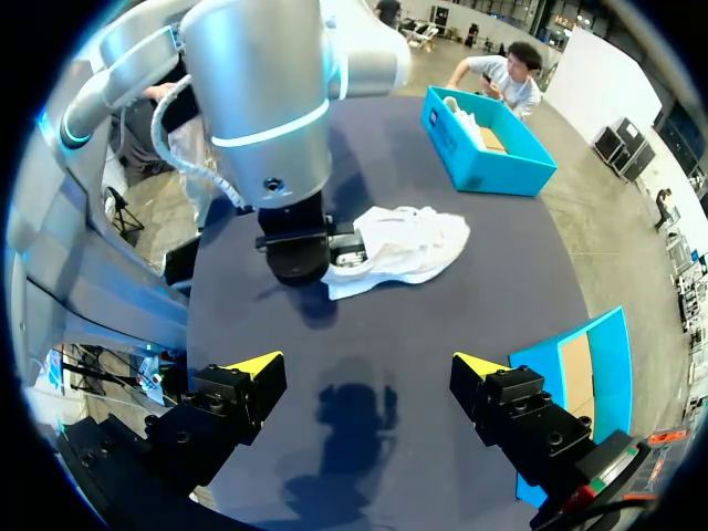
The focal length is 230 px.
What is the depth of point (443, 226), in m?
0.41
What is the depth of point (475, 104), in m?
0.60
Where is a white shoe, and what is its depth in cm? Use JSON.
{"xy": [412, 243], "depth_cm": 36.0}
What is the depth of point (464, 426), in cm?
33.1
